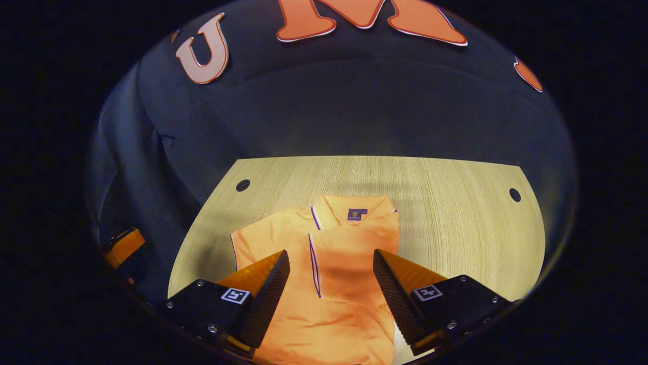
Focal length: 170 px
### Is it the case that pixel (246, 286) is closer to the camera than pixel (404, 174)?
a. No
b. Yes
b

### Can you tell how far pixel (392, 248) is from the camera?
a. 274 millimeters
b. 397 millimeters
a

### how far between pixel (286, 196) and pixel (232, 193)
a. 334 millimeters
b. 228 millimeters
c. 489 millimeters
b

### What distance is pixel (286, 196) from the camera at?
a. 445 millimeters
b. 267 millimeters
a

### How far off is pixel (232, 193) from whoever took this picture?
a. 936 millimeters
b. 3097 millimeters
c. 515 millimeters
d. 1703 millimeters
c

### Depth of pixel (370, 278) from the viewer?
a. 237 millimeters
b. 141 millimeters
a

